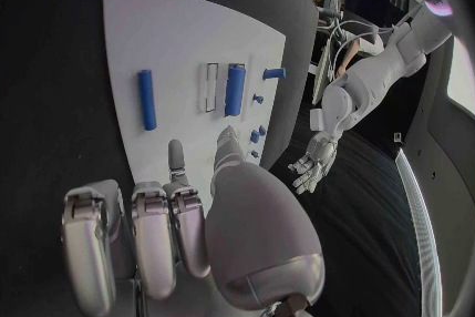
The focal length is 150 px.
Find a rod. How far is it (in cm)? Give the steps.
Pixel: (146, 98)
Edges: (144, 70), (149, 129)
Apparent size = sqrt((149 - 144)^2 + (129 - 70)^2) = 59 px
Actual size ≈ 4.9 cm
Distance from the camera = focal length * actual size / apparent size = 150 * 4.9 / 59 = 12.5 cm
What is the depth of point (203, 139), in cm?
23.7
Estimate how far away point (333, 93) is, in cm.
29.0
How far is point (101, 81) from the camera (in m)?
0.102
